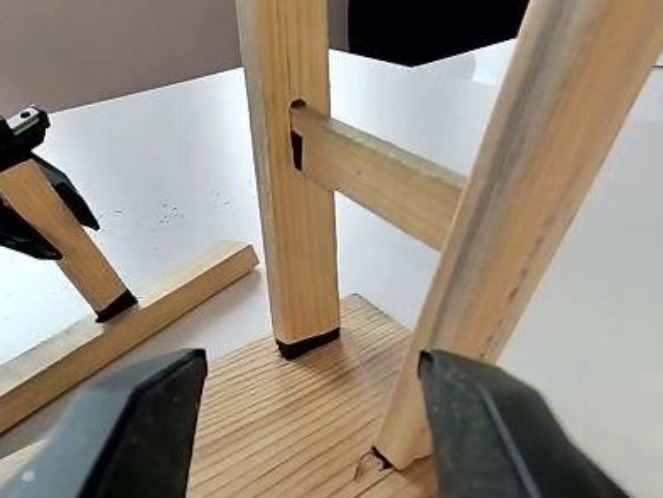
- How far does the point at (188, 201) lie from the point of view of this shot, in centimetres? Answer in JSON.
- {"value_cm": 49.2}
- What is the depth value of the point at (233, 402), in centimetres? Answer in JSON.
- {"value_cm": 24.0}
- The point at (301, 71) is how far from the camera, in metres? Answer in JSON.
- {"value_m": 0.224}
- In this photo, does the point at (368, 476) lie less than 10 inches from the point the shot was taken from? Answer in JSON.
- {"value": true}
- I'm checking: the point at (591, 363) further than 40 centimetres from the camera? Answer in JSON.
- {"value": false}
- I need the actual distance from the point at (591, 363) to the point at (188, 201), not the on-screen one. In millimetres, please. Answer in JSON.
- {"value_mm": 368}
